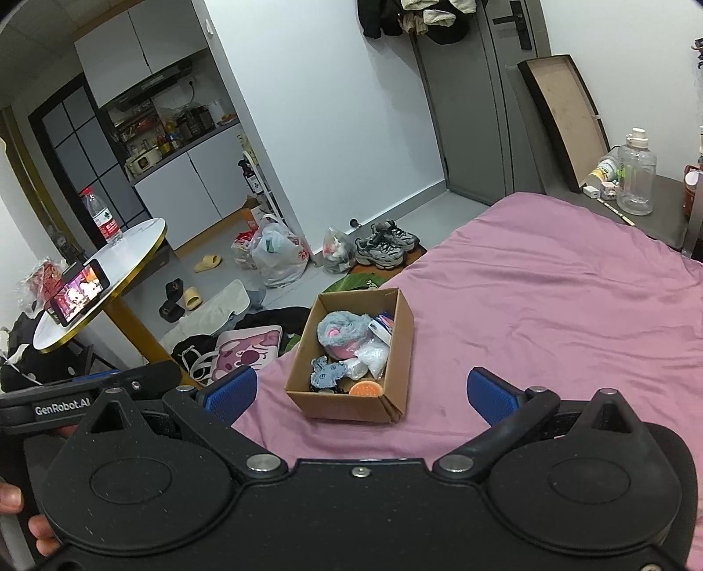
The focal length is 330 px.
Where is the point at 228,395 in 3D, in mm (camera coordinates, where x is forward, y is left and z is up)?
(102, 45, -36)

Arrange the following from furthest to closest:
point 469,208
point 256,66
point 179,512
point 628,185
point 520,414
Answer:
point 469,208, point 256,66, point 628,185, point 520,414, point 179,512

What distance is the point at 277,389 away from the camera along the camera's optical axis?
0.54 m

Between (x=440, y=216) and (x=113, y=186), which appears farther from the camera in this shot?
(x=113, y=186)

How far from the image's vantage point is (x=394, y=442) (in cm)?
42.1

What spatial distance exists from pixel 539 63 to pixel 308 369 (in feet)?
3.25

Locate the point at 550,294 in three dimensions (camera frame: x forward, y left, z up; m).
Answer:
(0.508, -0.333, -0.009)

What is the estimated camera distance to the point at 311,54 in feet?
3.67

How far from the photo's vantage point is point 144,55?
1519 millimetres

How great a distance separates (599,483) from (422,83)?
1.79m

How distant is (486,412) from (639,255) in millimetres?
643

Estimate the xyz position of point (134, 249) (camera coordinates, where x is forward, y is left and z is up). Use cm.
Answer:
(70.3, 58.7, 10.6)

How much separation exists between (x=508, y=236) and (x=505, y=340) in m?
0.27

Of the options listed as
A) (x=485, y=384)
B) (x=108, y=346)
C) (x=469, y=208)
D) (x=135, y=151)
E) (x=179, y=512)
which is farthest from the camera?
(x=135, y=151)

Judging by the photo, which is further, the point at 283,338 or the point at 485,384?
the point at 283,338

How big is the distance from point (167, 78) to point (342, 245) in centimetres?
197.6

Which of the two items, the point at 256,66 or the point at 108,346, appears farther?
the point at 108,346

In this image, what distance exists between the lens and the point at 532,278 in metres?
0.55

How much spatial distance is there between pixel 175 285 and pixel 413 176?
1.57m

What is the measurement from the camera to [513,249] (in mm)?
617

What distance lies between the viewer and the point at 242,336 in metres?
1.24

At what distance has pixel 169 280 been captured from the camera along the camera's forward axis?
2.09 meters

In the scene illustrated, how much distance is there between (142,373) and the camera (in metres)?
0.15
